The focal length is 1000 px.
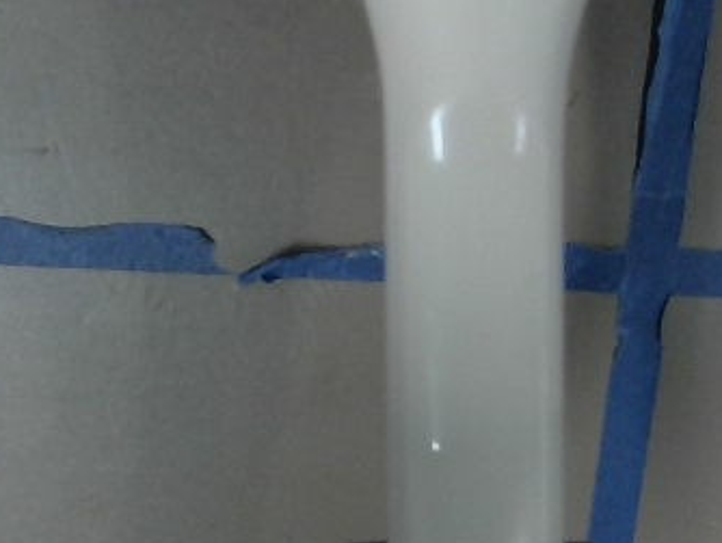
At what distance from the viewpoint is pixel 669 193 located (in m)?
0.186

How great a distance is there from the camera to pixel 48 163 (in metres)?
0.190

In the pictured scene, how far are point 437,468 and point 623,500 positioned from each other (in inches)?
3.99

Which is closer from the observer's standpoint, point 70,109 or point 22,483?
point 70,109

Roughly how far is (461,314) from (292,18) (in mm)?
78

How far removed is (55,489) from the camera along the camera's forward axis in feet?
0.716

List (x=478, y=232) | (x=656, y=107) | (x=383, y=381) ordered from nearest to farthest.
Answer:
(x=478, y=232) → (x=656, y=107) → (x=383, y=381)

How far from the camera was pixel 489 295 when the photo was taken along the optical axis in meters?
0.122

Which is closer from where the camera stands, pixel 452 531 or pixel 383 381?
pixel 452 531

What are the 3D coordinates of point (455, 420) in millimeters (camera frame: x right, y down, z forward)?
(12, 18, 124)

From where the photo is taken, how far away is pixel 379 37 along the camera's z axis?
0.126 m

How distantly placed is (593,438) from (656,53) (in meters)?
0.080

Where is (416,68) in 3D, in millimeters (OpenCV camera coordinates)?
(7, -25, 121)

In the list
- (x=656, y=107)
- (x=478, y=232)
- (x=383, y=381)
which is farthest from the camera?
(x=383, y=381)

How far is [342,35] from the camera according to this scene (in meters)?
0.178

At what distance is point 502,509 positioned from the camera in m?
0.126

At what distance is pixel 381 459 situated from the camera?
0.212 metres

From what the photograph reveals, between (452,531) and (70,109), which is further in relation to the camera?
(70,109)

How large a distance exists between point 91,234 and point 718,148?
11.9 cm

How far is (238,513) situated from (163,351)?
0.041 m

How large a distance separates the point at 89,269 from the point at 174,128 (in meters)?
0.034

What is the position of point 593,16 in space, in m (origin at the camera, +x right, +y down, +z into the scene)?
(0.041, -0.045, 0.174)

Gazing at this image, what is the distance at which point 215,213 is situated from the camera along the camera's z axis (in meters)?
0.192
